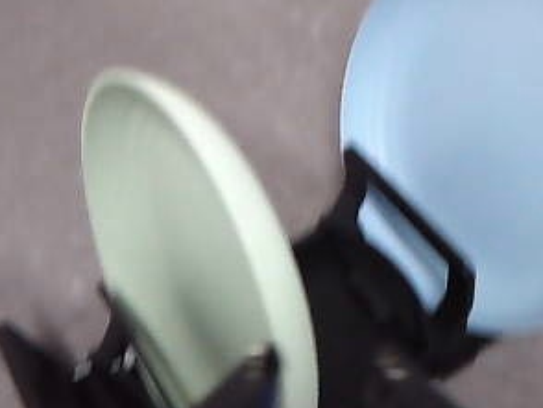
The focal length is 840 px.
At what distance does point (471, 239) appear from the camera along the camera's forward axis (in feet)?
1.454

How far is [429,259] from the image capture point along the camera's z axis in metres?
0.461

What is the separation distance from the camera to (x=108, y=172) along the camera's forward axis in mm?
428

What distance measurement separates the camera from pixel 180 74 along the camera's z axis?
0.622 m

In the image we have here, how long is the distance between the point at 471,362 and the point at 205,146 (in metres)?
0.217

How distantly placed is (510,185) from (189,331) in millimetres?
182

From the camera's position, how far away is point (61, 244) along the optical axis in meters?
0.541

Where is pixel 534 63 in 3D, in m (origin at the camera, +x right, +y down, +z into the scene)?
(0.132, -0.070, 0.413)

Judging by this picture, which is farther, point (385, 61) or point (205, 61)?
point (205, 61)

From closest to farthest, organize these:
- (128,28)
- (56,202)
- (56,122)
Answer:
(56,202)
(56,122)
(128,28)

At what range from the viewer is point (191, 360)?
43.2 centimetres

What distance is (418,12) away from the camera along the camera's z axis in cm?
45.7

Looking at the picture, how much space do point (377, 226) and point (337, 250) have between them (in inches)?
1.08

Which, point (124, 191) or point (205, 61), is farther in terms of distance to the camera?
point (205, 61)

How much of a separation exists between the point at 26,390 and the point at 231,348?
3.69 inches

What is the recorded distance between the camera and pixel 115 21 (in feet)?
2.210

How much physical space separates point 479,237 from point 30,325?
267 millimetres

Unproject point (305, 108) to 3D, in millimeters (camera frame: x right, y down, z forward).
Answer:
(24, -67, 579)

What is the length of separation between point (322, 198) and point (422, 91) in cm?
10.1

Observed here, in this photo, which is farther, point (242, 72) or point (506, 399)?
point (242, 72)

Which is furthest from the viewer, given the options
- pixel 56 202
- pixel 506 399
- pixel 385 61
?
pixel 56 202

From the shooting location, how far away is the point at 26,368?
0.397 meters

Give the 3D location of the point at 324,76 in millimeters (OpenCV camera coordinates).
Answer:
(37, -91, 595)
